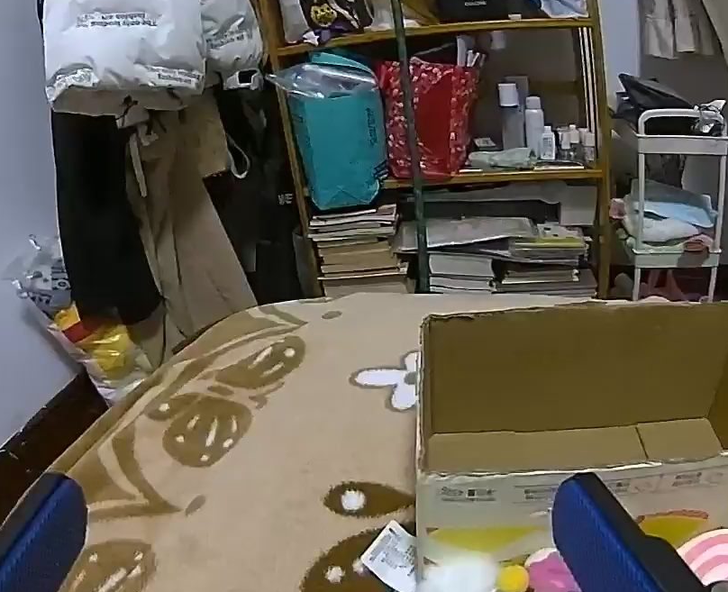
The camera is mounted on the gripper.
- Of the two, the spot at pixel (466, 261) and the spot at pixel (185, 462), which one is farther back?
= spot at pixel (466, 261)
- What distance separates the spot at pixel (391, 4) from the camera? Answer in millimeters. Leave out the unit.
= 1011
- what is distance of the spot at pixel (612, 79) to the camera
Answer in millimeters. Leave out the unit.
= 1227
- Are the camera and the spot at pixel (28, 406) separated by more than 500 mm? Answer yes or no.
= Yes.
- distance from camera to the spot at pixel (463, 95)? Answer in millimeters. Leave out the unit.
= 1086
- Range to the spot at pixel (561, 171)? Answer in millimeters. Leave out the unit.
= 1104
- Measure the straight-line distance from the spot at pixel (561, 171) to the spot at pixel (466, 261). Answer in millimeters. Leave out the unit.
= 298
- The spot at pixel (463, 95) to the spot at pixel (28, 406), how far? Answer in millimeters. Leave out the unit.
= 1186
